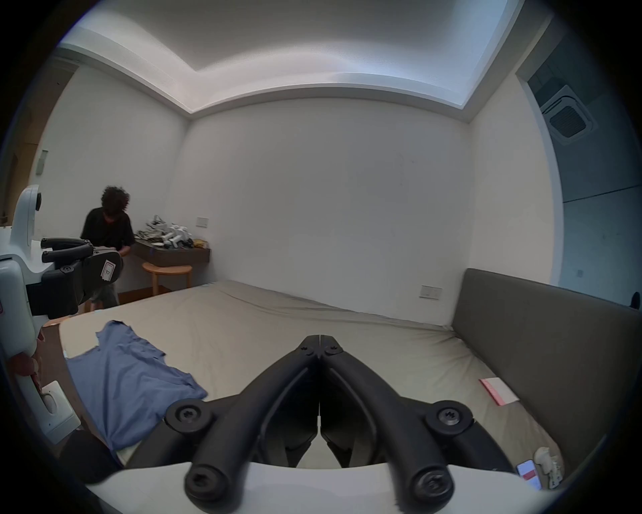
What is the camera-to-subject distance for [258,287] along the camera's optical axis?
1.575 m

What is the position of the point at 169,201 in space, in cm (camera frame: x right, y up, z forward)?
(-189.2, 69.7, 181.3)

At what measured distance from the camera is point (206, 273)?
1718 millimetres

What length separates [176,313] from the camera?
0.804m

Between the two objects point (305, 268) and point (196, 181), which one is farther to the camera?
point (196, 181)

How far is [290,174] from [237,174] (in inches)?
21.93

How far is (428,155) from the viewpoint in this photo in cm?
125.6

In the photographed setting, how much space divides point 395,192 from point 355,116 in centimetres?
78.3

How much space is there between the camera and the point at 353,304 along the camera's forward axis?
1433 mm

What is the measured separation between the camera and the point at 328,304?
1.472 m

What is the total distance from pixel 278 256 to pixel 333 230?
501 mm

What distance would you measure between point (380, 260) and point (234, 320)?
1.072 metres

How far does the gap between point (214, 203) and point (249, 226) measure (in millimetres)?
516

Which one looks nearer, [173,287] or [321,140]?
[321,140]

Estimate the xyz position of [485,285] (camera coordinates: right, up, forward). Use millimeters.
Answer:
(1052, -179, 908)

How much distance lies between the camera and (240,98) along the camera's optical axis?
4.610 feet

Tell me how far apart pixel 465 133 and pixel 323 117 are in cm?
133.5

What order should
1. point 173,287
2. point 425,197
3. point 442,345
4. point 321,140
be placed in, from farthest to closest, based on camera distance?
point 173,287, point 321,140, point 425,197, point 442,345

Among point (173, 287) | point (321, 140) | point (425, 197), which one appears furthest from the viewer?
point (173, 287)

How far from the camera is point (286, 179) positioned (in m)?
1.495

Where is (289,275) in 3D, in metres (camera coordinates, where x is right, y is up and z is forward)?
(-0.261, -0.151, 1.527)

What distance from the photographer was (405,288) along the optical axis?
135.0 cm

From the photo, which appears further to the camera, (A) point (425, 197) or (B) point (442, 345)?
(A) point (425, 197)
